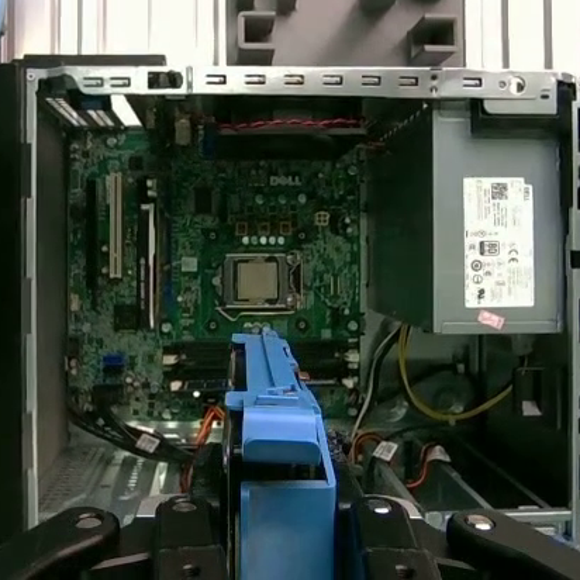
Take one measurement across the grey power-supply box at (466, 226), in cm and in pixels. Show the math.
Physical size ≈ 13.7 cm
Edges: (466, 103), (466, 332)
Size in pixels = 332 − 103 = 229 px
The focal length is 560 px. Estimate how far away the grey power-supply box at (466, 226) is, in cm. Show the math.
Distance from the camera = focal length × physical size ÷ size in pixels = 560 × 13.7 ÷ 229 = 33.5 cm
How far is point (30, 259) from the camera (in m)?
0.312
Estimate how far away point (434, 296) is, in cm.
33.1
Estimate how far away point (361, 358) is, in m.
0.476
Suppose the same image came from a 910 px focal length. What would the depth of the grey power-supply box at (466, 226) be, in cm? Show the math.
Distance from the camera = focal length × physical size ÷ size in pixels = 910 × 13.7 ÷ 229 = 54.4 cm
